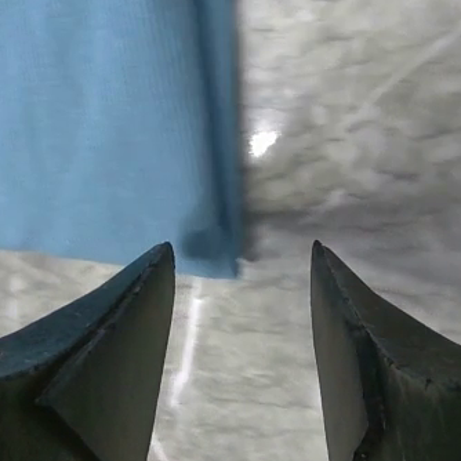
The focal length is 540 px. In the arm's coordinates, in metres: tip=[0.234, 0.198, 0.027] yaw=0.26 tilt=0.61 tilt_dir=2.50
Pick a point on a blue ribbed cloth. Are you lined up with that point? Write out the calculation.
Blue ribbed cloth: pixel (22, 64)
Going straight down, the gripper lands at: (266, 231)
Gap right in the picture ~ -0.077 m
Gap up in the picture ~ 0.046 m
Picture right, in the arm's axes = (cos(yaw), sin(yaw)) = (cos(0.26), sin(0.26)) = (0.966, 0.257)
Picture up, in the arm's axes = (-sin(yaw), cos(yaw)) = (-0.257, 0.966)
Move = gap right * picture right + gap up * picture up = -0.077 * (0.966, 0.257) + 0.046 * (-0.257, 0.966) = (-0.086, 0.025) m
Target = tip + move = (0.234, 0.198) + (-0.086, 0.025) = (0.148, 0.223) m
Length of the move = sqrt((-0.086)**2 + 0.025**2) = 0.090 m
Lined up (within 0.02 m)? 0.090 >= 0.02, so no
